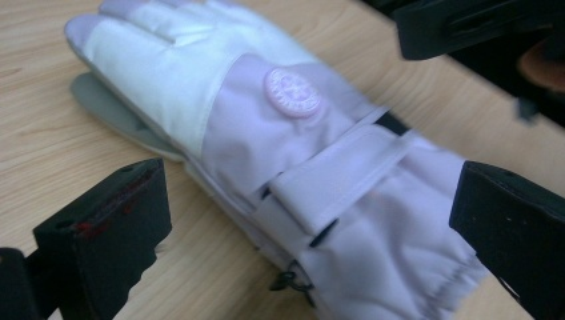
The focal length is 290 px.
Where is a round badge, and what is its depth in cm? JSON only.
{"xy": [293, 95], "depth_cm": 13.9}
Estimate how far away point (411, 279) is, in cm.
11.5
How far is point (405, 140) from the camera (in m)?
0.140
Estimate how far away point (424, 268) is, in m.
0.116
